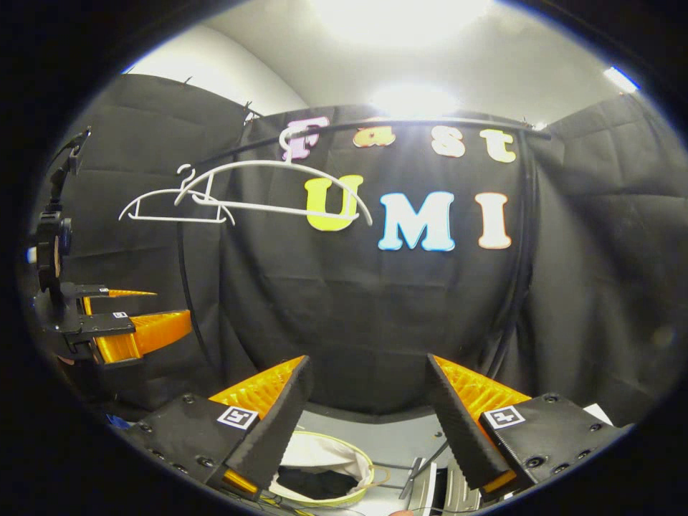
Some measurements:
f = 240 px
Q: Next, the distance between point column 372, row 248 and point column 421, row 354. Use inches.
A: 23.6 inches
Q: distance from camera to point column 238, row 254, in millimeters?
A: 1135 millimeters
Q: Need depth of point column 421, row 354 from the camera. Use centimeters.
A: 92.0 centimeters
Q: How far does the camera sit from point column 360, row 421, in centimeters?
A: 99.2 centimeters
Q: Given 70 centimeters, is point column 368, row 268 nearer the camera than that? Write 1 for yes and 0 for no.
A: 0
